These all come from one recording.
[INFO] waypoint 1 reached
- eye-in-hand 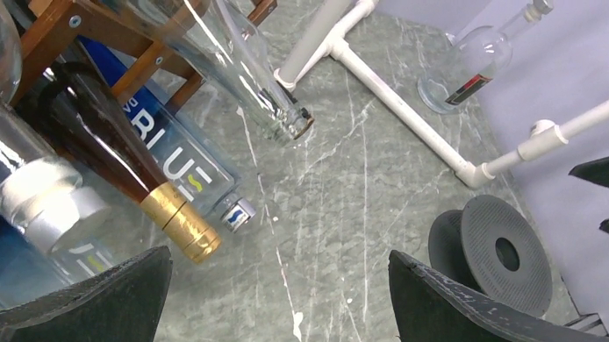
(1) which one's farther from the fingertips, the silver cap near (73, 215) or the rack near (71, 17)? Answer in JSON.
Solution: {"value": "rack"}
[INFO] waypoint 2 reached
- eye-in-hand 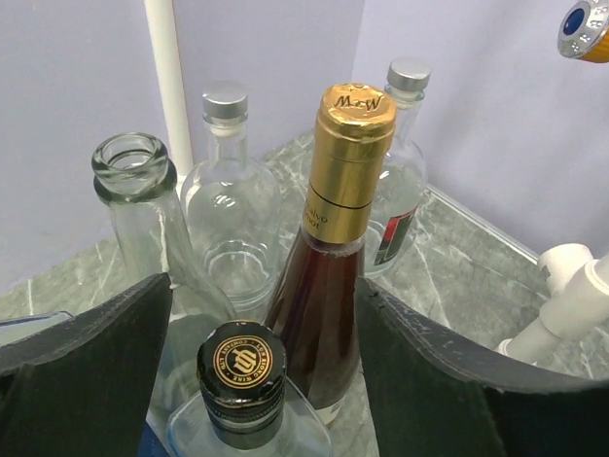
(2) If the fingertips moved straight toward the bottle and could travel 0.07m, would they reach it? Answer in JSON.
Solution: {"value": true}
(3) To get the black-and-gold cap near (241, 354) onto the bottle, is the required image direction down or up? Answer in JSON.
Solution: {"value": "down"}
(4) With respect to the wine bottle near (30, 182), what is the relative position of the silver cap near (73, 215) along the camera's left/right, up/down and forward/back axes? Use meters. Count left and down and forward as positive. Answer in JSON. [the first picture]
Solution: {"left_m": -0.018, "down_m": 0.014, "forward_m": 0.000}
